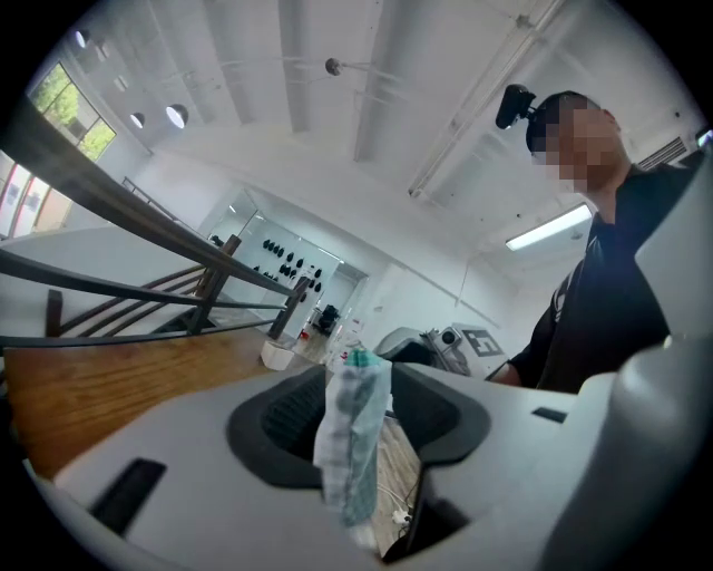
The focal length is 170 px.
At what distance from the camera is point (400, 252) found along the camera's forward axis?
2513 millimetres

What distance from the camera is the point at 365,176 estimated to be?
2.710 m

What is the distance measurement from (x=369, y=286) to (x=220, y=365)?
3890mm

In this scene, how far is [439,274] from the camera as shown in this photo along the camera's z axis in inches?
100.10

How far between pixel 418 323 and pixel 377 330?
642mm

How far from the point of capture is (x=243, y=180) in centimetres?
235.9

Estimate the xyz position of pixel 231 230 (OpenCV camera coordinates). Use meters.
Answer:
(-3.705, -1.509, 4.107)

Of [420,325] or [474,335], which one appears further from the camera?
[420,325]

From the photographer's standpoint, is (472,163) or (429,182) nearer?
(472,163)

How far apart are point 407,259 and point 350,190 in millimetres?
1490

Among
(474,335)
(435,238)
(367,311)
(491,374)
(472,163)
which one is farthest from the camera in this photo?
(367,311)

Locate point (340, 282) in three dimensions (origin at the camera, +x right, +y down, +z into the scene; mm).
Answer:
(-738, 39, 7058)

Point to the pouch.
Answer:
[354,436]

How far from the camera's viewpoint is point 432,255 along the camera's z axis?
259.7 cm

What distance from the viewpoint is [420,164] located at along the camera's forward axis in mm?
2065

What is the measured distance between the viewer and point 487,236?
257.7 centimetres

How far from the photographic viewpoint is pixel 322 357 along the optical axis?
368.0cm

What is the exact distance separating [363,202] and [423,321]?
2.130 metres
